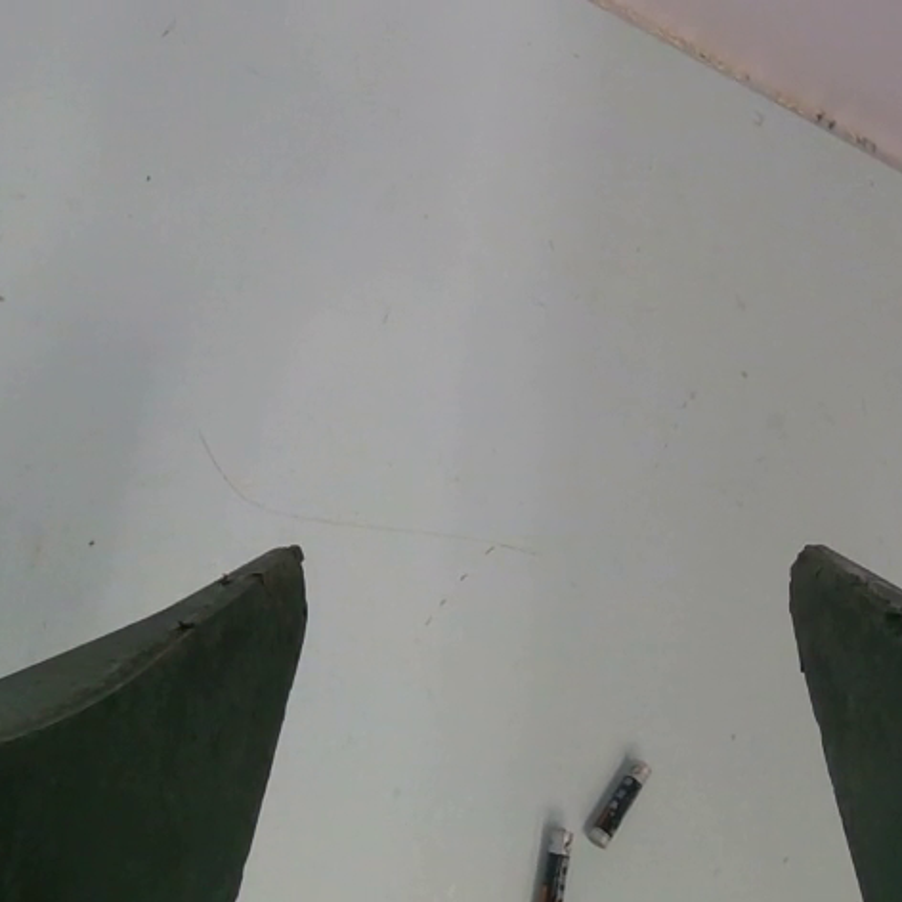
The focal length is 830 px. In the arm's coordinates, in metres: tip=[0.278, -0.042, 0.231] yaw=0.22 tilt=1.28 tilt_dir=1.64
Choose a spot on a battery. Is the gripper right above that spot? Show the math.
Battery: at (608, 816)
Where the gripper would land: (303, 688)
Gap right in the picture ≈ 0.142 m
Gap up in the picture ≈ -0.050 m
Picture right, in the arm's axes = (cos(yaw), sin(yaw)) = (cos(0.22), sin(0.22)) = (0.976, 0.218)
Picture up, in the arm's axes = (-sin(yaw), cos(yaw)) = (-0.218, 0.976)
Move = gap right × picture right + gap up × picture up = 0.142 × (0.976, 0.218) + (-0.050) × (-0.218, 0.976) = (0.149, -0.018) m
New position = tip + move = (0.278, -0.042) + (0.149, -0.018) = (0.427, -0.060) m
Distance to move = √(0.149² + (-0.018)²) = 0.150 m
Lined up (within 0.02 m)? 0.150 ≥ 0.02, so no
